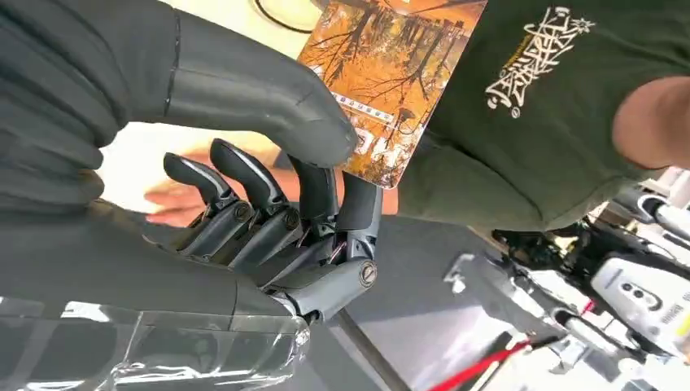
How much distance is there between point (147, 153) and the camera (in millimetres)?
442

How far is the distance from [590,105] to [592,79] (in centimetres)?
3.4

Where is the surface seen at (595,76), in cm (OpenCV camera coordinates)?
(33.4, -16.3, 46.6)

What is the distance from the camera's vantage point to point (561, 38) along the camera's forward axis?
489 mm

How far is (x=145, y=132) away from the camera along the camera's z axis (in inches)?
16.85

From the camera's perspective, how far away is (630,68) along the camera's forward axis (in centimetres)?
44.5

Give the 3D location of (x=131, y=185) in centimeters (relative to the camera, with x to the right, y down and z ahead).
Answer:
(-27.6, -1.7, 44.9)

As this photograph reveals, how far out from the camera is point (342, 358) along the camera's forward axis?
126.2 centimetres

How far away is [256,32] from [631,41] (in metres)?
0.48

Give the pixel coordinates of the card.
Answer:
(390, 81)

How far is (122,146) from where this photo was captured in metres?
0.42

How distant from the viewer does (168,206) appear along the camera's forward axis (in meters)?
0.48

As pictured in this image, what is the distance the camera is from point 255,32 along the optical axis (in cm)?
44.3
